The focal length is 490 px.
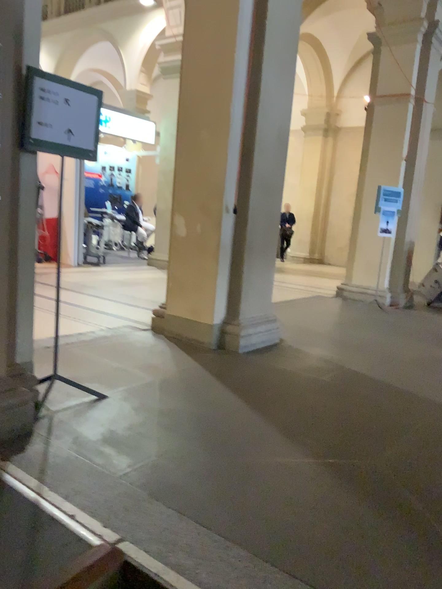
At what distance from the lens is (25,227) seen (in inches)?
103

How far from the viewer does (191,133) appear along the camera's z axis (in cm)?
429

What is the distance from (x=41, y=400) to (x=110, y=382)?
0.55 meters

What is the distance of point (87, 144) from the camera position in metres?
2.79

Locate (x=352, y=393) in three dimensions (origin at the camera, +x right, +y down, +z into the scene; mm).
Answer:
(925, 715, 3473)

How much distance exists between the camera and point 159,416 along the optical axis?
2.80 m

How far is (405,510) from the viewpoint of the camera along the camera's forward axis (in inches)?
81.0

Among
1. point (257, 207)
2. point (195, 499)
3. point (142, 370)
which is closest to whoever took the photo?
point (195, 499)

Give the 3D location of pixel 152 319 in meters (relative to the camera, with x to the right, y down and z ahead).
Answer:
(-0.69, 0.27, 4.80)

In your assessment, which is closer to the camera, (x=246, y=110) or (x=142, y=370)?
(x=142, y=370)

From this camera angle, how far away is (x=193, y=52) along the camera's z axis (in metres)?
4.23

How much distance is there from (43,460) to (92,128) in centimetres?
179

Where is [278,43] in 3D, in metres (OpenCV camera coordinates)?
(0.47, -2.08, 4.08)

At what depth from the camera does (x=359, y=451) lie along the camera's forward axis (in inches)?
101

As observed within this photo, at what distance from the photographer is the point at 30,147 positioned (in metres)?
2.50

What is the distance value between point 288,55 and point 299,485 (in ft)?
11.4

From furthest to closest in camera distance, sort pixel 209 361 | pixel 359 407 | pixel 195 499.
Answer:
pixel 209 361 → pixel 359 407 → pixel 195 499

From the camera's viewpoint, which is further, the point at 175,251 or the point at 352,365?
the point at 175,251

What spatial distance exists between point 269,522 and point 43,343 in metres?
2.56

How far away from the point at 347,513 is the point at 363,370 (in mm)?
2170

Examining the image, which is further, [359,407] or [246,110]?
[246,110]

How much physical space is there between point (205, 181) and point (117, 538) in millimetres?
3139

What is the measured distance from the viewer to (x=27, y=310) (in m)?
2.73
